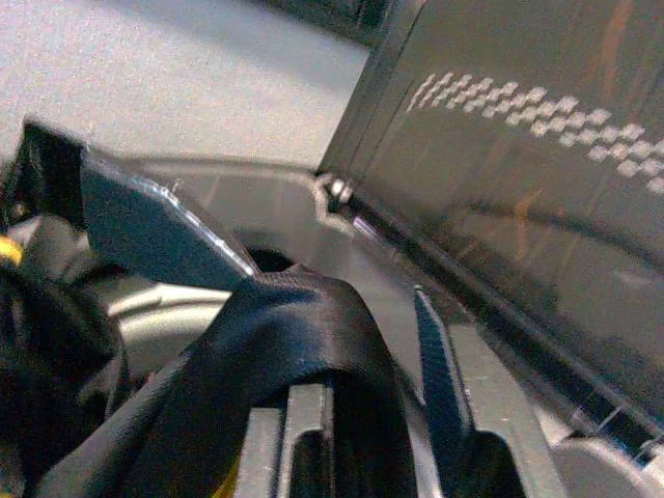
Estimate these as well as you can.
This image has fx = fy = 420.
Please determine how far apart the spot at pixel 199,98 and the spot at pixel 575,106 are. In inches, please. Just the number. 15.9
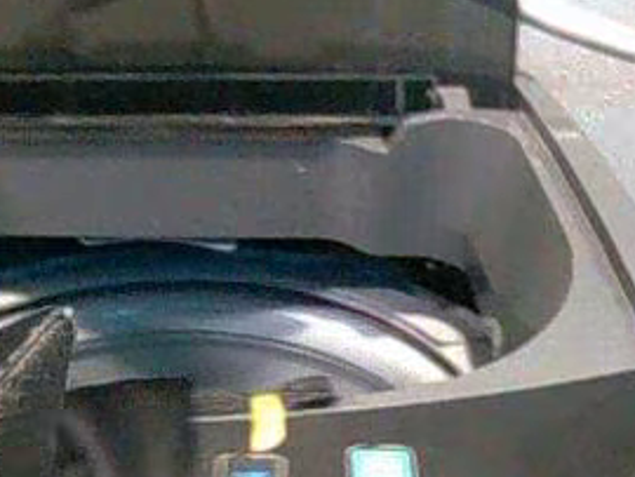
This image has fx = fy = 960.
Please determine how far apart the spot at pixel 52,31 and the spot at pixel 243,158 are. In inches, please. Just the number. 5.5
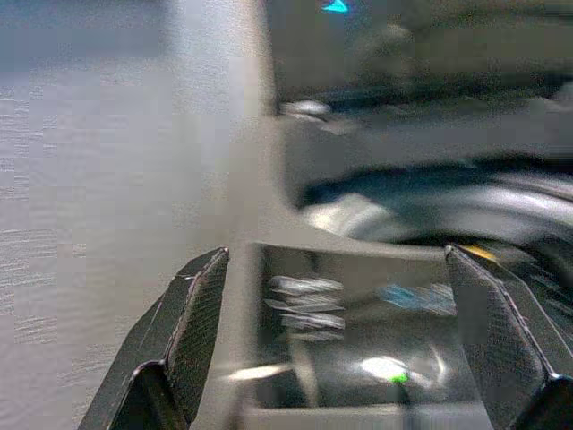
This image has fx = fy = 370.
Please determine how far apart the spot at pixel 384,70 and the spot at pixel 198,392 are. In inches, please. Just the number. 17.6
